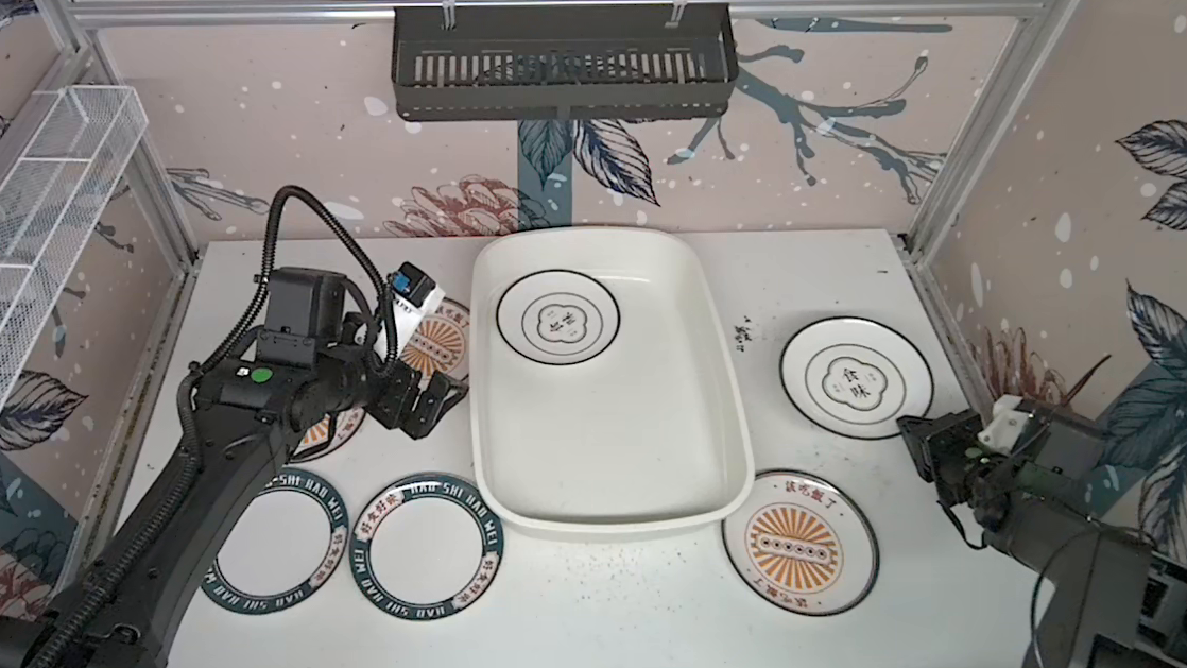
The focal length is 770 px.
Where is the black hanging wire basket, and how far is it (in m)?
(447, 64), 0.956 m
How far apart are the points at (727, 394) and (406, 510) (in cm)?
42.2
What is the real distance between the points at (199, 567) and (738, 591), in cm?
61.8
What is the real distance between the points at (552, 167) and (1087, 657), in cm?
88.7
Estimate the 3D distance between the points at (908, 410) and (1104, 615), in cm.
49.3
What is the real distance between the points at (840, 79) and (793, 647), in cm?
73.3
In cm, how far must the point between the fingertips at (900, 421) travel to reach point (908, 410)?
1.9
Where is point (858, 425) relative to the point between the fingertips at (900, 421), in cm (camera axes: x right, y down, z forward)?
-4.9, 0.6, 0.4
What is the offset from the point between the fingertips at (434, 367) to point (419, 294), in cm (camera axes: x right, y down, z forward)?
-0.2, -7.6, -11.5
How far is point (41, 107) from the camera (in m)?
0.889
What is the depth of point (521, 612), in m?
0.868
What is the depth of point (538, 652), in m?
0.854
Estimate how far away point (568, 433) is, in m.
1.004
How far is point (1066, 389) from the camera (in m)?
0.947
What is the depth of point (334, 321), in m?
0.658
